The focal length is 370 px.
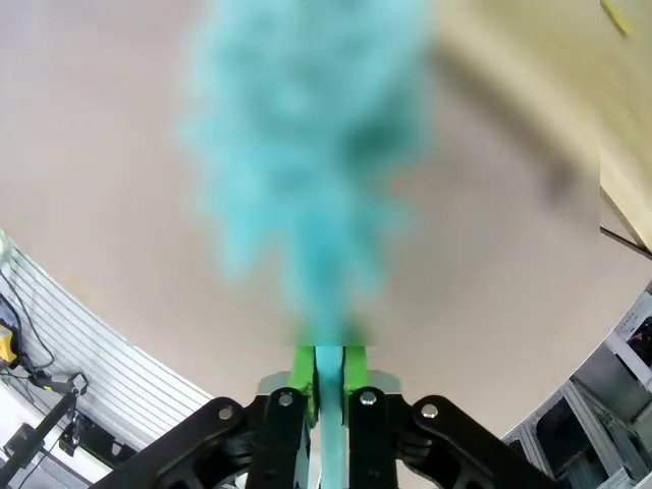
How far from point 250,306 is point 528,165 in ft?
1.08

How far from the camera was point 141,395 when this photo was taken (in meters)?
0.67

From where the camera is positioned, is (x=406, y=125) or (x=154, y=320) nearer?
(x=406, y=125)

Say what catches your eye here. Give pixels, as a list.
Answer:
- duster [307,153]

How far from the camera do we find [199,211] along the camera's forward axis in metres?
0.37

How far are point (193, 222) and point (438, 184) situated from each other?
0.831 ft

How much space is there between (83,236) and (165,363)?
199mm

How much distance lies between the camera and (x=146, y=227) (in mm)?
380

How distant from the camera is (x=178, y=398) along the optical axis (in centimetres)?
65.5

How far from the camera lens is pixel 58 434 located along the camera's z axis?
0.64 m

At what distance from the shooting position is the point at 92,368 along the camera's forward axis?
2.170 feet

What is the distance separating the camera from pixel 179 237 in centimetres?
38.0

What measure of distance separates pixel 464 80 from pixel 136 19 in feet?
1.13

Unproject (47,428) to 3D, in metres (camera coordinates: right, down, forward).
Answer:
(-0.494, 0.312, 0.460)

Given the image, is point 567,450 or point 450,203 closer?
point 450,203

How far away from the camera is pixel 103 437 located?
721mm

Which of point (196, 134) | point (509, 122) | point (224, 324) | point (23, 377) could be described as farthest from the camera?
point (23, 377)

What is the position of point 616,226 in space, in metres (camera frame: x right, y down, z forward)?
(0.333, -0.029, 0.327)
